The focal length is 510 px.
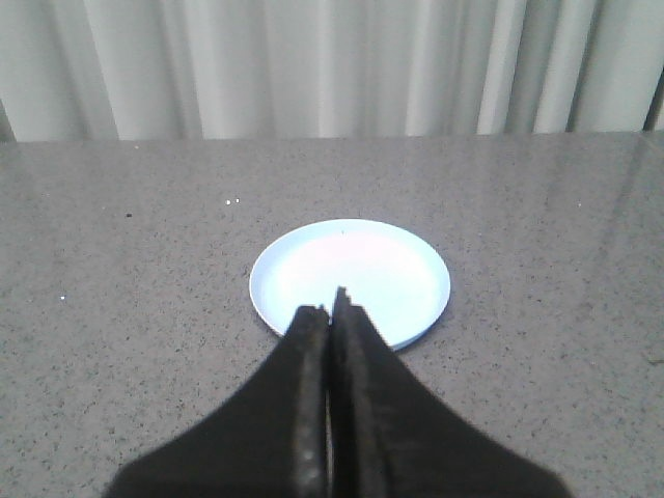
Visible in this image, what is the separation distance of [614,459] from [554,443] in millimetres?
38

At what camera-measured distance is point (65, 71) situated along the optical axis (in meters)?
0.730

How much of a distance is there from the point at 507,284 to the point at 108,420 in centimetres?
35.9

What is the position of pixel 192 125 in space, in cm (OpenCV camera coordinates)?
(-21.3, -15.3, 77.3)

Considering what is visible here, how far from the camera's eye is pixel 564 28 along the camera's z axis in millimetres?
689

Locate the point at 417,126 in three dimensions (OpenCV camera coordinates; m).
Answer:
(0.126, -0.149, 0.760)

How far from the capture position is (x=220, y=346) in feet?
1.414

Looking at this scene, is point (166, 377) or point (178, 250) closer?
point (166, 377)

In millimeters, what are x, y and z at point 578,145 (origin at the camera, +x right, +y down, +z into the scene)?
(344, -112, 718)

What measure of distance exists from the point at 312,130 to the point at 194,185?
20.8 cm

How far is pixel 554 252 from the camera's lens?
521 millimetres

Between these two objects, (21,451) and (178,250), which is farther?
(178,250)

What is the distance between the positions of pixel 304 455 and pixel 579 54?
2.558 ft

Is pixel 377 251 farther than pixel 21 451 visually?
Yes

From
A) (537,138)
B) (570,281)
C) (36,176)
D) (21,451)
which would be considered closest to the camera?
(21,451)

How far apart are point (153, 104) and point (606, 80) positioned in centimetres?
65.9

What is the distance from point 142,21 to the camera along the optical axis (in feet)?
2.221

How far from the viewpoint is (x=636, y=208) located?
585 mm

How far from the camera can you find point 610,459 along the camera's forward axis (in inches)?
13.45

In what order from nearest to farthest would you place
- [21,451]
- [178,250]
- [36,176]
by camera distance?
[21,451], [178,250], [36,176]

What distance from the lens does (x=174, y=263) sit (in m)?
0.523

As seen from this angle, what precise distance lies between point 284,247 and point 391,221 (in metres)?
0.132

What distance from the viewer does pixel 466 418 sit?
0.368 meters
